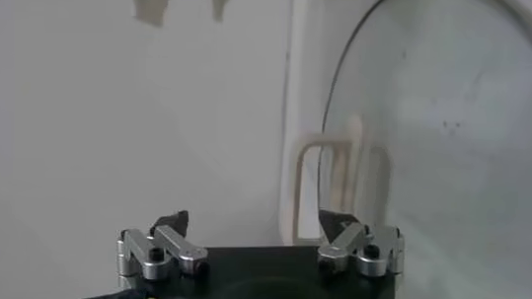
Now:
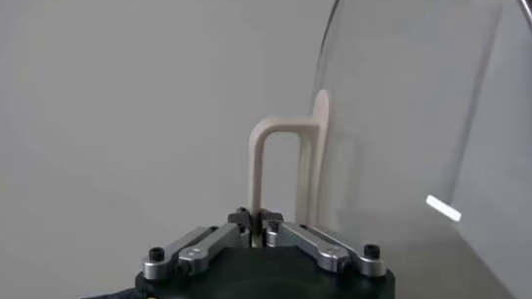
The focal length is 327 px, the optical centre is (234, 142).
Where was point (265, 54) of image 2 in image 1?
[101, 82]
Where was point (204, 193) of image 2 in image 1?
[52, 214]
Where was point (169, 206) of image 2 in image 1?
[16, 229]
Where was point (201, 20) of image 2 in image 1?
[41, 50]
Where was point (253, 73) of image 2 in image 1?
[92, 98]
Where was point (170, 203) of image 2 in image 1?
[17, 226]
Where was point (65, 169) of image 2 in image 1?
out of view
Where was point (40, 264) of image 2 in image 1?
out of view
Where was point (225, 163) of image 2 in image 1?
[71, 183]
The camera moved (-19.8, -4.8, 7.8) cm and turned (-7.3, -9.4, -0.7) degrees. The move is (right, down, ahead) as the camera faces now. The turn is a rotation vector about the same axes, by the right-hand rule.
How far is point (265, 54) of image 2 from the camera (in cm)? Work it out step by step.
Match in image 1: (101, 82)
Lens distortion: small
Without the rotation = (101, 82) rotated by (7.3, 9.4, 0.7) degrees = (158, 41)
Disparity in x = 158 - 265 = -107 px
Pixels from centre = 158 - 234 = -76 px
Depth = (focal length × move right - pixels from centre × move ahead) / disparity = (327 × (-19.8) - (-76) × 7.8) / (-107) = (-6474.6 - (-592.8)) / (-107) = -5881.8 / (-107) = 55.0 cm
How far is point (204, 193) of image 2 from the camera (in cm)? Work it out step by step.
Match in image 1: (52, 214)
Lens distortion: small
Without the rotation = (52, 214) rotated by (7.3, 9.4, 0.7) degrees = (119, 166)
Disparity in x = 119 - 204 = -85 px
Pixels from centre = 119 - 234 = -115 px
Depth = (focal length × move right - pixels from centre × move ahead) / disparity = (327 × (-19.8) - (-115) × 7.8) / (-85) = (-6474.6 - (-897)) / (-85) = -5577.6 / (-85) = 65.6 cm
